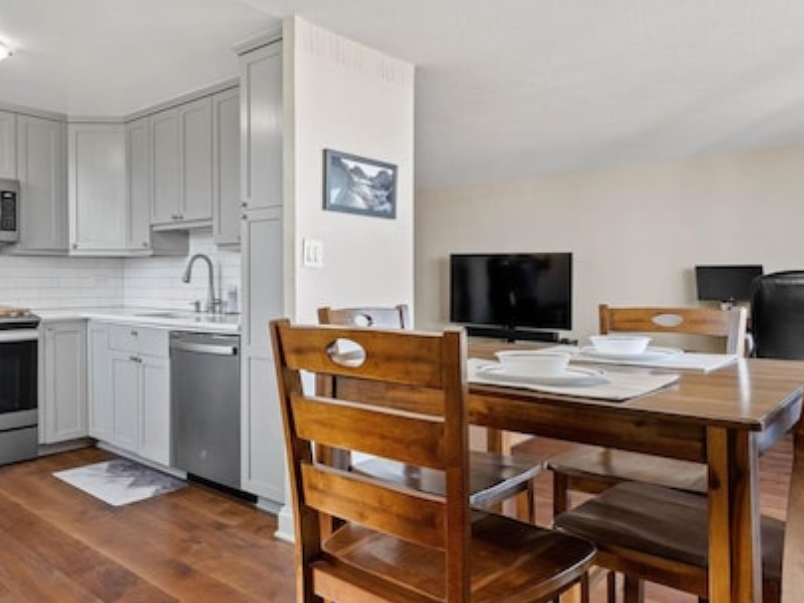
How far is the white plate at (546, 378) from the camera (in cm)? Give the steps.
Edge pixels: (476, 373), (605, 378)
Real span ≈ 27.5 cm
Span in the image = sqrt((605 - 476)^2 + (378 - 373)^2) = 129 px
Focal length ≈ 610 px
Depth = focal length * real span / span in the image = 610 * 27.5 / 129 = 130.0 cm
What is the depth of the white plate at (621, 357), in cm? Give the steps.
Edge pixels: (577, 354), (681, 352)
Real span ≈ 27.6 cm
Span in the image = sqrt((681 - 577)^2 + (354 - 352)^2) = 104 px
Depth = focal length * real span / span in the image = 610 * 27.6 / 104 = 161.9 cm
